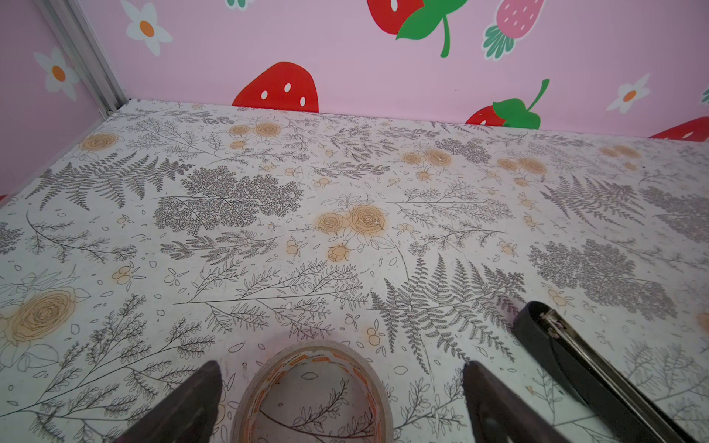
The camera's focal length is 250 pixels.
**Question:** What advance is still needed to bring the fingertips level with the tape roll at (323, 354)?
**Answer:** 5.7 cm

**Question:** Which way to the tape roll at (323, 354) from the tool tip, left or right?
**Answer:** left

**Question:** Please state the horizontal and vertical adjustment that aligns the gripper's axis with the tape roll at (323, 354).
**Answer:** left: 1.3 cm; down: 6.0 cm

